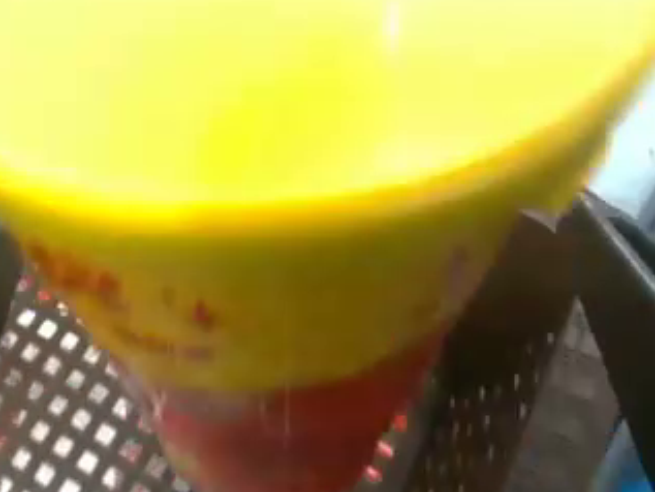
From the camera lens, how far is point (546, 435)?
15.8 cm

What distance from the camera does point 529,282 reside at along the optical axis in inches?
7.03

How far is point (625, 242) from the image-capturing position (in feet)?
0.369

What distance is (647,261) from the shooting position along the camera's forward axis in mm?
111

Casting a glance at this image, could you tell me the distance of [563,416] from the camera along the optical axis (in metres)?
0.159

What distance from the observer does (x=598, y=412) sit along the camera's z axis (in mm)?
158

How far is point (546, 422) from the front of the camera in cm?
15.9

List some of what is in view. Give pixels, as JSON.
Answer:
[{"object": "can", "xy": [263, 180]}]
